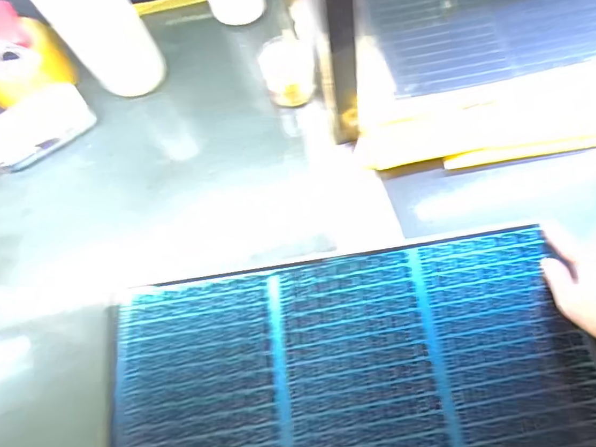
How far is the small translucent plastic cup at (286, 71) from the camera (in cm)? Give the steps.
Edge pixels: (286, 37), (286, 107)
Real size ≈ 8.1 cm
Size in the image = 107 − 37 = 70 px
Focal length ≈ 430 px
Depth = focal length × real size ÷ size in the image = 430 × 8.1 ÷ 70 = 49.8 cm
